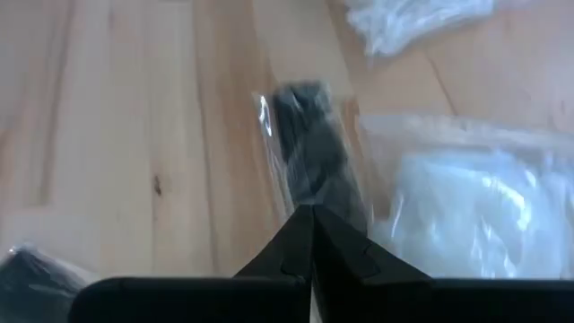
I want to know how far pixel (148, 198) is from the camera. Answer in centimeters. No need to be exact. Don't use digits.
Thirteen centimetres.
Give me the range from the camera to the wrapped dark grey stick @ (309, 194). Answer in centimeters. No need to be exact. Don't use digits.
Thirteen centimetres.
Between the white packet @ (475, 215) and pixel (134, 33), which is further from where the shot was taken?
Pixel (134, 33).
